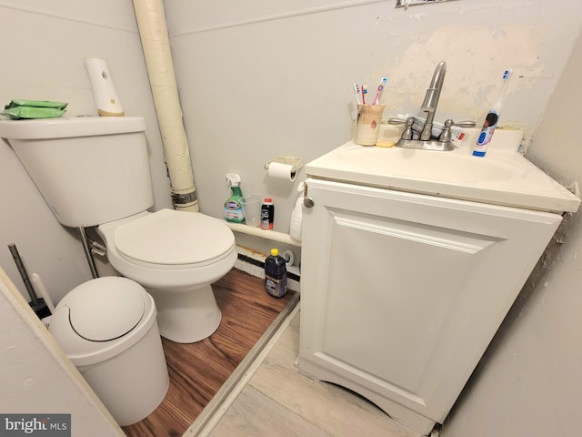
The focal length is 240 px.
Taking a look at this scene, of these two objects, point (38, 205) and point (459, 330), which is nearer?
point (459, 330)

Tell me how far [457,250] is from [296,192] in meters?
0.75

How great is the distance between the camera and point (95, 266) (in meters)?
1.11

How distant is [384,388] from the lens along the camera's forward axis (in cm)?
74

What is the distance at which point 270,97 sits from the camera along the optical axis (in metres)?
1.02

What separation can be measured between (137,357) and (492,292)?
0.88 metres

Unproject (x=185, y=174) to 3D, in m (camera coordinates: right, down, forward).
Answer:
(-0.56, -0.23, 1.28)

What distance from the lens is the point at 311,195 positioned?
22.9 inches

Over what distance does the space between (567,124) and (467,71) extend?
29 cm

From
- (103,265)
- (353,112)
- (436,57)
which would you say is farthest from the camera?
(103,265)

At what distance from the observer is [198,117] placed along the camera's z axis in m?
1.22

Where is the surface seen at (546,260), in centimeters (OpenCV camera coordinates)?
(53, 9, 51)

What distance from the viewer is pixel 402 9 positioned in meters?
0.73

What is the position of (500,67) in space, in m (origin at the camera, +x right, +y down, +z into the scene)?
(0.58, -0.42, 0.68)

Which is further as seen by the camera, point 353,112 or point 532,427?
point 353,112

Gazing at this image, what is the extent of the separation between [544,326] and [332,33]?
97cm

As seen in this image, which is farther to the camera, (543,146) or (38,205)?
(38,205)

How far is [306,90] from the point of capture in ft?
3.10

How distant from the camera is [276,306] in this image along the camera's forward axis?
1.20 m

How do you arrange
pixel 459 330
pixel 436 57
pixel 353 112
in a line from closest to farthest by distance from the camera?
pixel 459 330 → pixel 436 57 → pixel 353 112

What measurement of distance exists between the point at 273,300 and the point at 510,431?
92cm

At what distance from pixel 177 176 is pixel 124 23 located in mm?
659

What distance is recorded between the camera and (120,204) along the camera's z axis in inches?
39.4
